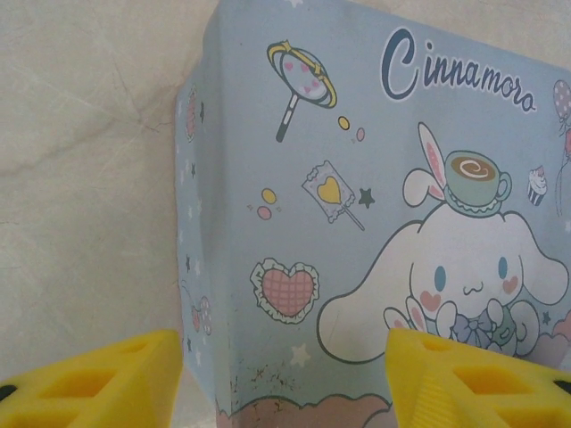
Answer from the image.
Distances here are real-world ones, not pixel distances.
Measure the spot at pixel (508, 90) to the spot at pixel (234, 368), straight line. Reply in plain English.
Measured point to point, the spot at pixel (508, 90) and the spot at pixel (234, 368) are 5.5 inches apart.
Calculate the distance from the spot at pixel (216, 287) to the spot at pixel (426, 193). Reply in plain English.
The actual distance between the spot at pixel (216, 287) and the spot at pixel (426, 193) is close to 2.9 inches.
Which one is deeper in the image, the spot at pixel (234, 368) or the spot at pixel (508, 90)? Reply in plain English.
Of the spot at pixel (508, 90) and the spot at pixel (234, 368), the more distant from the viewpoint is the spot at pixel (508, 90).
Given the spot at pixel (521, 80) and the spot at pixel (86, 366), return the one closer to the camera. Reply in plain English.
Comparing how far the spot at pixel (521, 80) and the spot at pixel (86, 366) are from the camera, the nearer is the spot at pixel (86, 366).
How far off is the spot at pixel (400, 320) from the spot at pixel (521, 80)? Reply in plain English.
Taking depth into account, the spot at pixel (521, 80) and the spot at pixel (400, 320) are 4.2 inches apart.
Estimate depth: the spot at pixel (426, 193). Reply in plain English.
Along the camera's viewing axis, the spot at pixel (426, 193) is 4.5 inches out.
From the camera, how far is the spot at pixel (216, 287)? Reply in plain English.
The depth at the spot at pixel (216, 287) is 3.7 inches.
